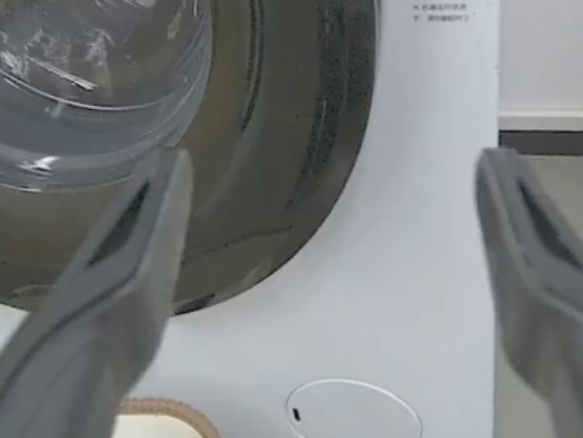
> What distance separates the spot at (357, 33) from the camera, in inches? Leave out the unit.
13.6
> What distance separates the door at (322, 31) from the camera, in inches? Leave out the unit.
13.8
> What distance separates the spot at (275, 324) from the camera, in inches? Leave out the unit.
22.0
> What distance separates the spot at (63, 150) from the camera, in inches? Leave out the unit.
21.2
> What distance separates the spot at (353, 53) from the camera, in inches? Leave out the unit.
13.8
> What distance separates the spot at (413, 110) from the camera, in inches? Leave out the unit.
16.2
> How much farther from the camera is the spot at (319, 255) than the spot at (71, 357), in inches? Leave out the unit.
16.7
